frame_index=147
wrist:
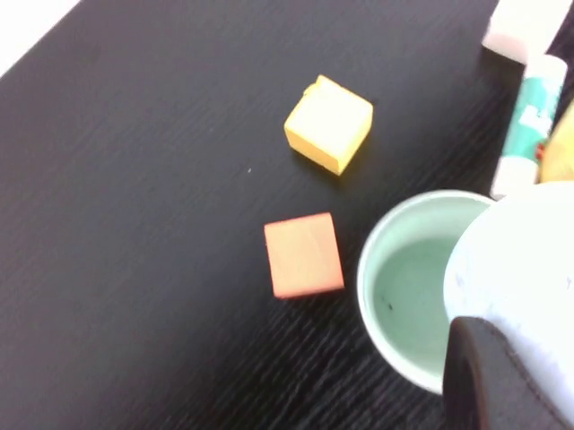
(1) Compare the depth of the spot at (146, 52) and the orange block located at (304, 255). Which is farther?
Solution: The spot at (146, 52) is deeper.
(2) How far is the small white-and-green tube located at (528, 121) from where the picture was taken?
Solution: The depth is 30.3 cm.
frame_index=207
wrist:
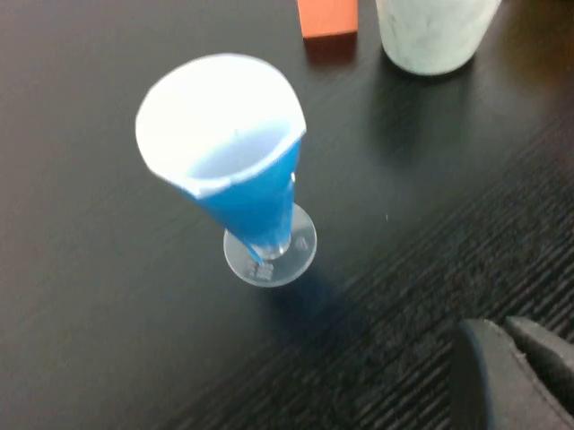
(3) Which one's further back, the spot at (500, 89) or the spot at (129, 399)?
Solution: The spot at (500, 89) is more distant.
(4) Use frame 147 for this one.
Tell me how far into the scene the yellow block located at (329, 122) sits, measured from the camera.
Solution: Roughly 31.1 cm from the viewpoint.
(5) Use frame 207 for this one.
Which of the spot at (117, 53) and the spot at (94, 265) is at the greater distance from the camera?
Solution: The spot at (117, 53) is farther.
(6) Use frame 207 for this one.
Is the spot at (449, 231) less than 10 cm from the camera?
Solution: nope
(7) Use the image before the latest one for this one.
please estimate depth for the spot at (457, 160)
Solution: Maybe 34.2 cm.
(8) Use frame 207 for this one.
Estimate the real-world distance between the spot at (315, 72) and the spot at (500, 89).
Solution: They're about 11.9 cm apart.
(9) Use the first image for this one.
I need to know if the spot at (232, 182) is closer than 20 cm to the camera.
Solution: nope
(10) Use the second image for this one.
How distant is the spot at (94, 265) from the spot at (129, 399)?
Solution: Straight line: 8.4 cm.
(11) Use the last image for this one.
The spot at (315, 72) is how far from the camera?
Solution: The depth is 37.2 cm.
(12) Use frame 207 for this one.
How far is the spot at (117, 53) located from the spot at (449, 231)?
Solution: Best guess: 27.0 cm.
